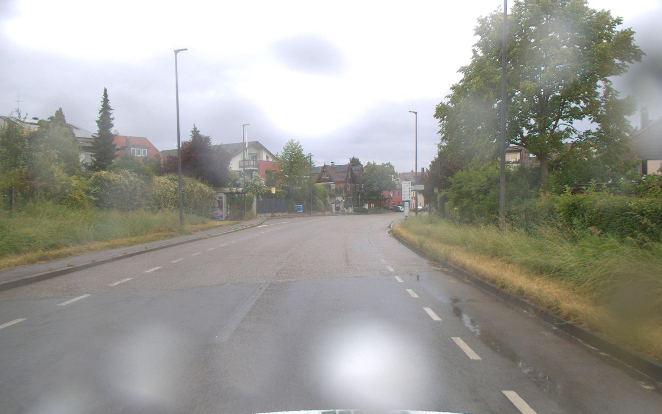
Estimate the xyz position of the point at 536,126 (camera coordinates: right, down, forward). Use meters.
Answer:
(8.94, -3.29, 24.92)

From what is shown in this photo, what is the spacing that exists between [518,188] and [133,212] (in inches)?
776

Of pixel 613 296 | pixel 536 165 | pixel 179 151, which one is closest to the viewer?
pixel 613 296

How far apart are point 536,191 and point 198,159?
2753 cm

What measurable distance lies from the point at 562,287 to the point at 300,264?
7411 millimetres

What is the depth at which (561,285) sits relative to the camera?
883 centimetres

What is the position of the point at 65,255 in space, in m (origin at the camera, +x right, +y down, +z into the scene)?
(-7.16, 1.31, 14.71)

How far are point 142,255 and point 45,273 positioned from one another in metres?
5.03

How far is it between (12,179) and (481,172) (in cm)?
2603

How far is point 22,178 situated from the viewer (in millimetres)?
23075

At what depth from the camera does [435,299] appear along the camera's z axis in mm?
9483

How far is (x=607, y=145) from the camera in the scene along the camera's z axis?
2787cm

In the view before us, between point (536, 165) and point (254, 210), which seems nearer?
point (536, 165)

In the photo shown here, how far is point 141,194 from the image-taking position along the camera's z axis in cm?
2990

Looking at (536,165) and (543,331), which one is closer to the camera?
(543,331)

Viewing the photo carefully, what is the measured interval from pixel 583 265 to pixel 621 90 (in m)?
22.0

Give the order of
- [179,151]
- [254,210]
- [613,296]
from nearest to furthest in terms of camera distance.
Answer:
[613,296] → [179,151] → [254,210]

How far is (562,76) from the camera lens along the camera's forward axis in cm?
2330

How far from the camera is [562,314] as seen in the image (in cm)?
733

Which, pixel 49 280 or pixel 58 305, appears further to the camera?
pixel 49 280

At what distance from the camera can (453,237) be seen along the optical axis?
18766 millimetres

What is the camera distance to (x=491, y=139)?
82.3 feet

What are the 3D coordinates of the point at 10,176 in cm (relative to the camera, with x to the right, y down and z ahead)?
(-1468, -117, 2505)
